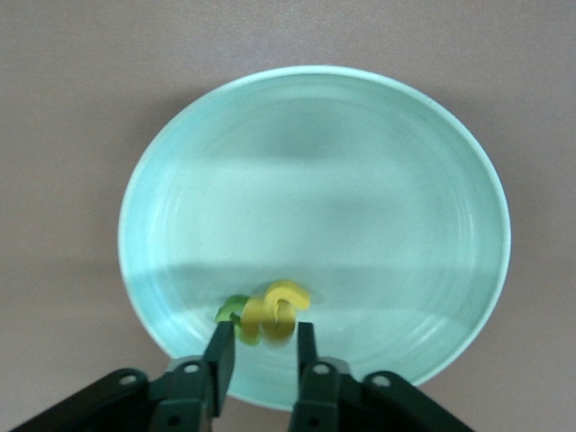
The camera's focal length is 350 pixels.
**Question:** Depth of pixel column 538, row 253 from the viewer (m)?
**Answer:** It's about 0.194 meters away.

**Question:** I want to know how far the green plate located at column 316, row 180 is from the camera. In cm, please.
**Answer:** The camera is 18.2 centimeters from the green plate located at column 316, row 180.

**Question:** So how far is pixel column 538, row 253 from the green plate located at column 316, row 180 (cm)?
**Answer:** I get 13.3 centimeters.

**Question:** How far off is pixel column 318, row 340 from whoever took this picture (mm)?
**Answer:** Around 220 millimeters.

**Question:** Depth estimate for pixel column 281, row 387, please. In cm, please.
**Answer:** Pixel column 281, row 387 sits about 22.1 centimeters away.

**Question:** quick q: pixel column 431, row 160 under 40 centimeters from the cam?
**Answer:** Yep.

